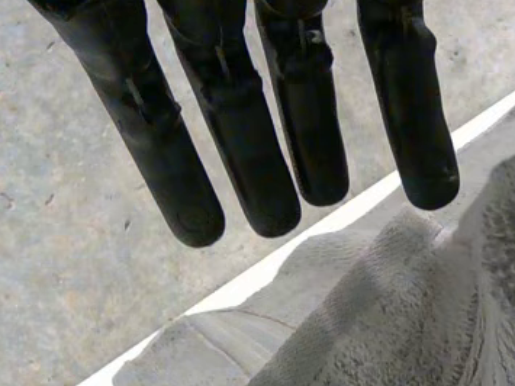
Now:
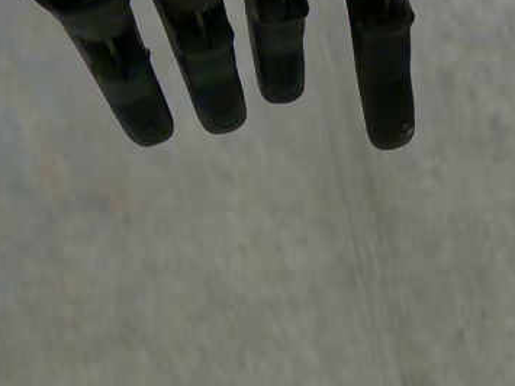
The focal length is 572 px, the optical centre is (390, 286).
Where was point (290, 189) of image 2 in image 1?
out of view
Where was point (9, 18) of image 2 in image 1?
out of view
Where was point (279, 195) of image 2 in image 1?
out of view
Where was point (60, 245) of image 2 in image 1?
out of view
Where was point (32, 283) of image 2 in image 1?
out of view
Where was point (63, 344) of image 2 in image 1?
out of view
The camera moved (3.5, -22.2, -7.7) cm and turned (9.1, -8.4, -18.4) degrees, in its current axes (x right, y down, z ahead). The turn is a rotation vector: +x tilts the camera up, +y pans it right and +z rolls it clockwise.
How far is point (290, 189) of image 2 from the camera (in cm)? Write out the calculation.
Match in image 1: out of view, so can't triangulate
Depth by eye ≈ 64.9 cm
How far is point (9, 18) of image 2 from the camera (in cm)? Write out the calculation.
Match in image 1: out of view, so can't triangulate
Depth by eye ≈ 55.2 cm
